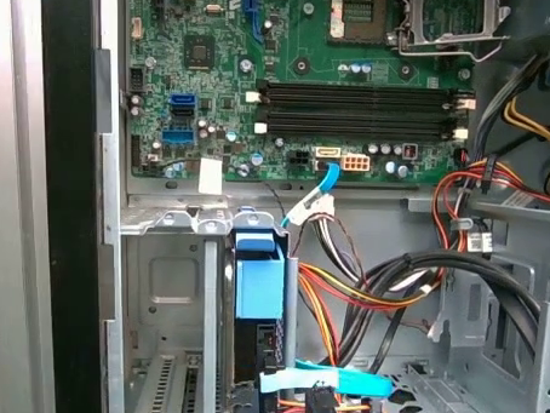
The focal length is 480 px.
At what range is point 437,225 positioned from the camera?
1.172ft

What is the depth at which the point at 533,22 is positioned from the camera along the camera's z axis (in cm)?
31.4

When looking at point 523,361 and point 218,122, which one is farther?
point 218,122

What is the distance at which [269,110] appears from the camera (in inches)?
13.49

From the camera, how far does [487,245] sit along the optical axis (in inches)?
13.02

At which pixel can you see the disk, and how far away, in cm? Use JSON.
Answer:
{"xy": [259, 303], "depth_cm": 21.4}

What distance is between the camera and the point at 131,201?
0.352m

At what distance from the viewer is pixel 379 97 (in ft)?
1.161

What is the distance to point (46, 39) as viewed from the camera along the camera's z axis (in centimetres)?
17.8

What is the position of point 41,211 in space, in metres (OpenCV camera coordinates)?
(-0.176, 0.004, 0.350)

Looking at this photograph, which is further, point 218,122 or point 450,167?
point 450,167

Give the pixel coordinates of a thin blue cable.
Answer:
[330, 380]

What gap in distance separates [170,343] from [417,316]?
19.9cm

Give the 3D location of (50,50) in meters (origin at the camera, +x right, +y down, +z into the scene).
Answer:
(-0.085, -0.059, 0.178)

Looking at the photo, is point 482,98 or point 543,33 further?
point 482,98

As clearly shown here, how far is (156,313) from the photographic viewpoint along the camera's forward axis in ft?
1.192

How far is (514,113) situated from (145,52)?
0.837 feet

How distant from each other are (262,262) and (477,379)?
224 mm

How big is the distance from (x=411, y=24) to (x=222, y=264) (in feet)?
0.771
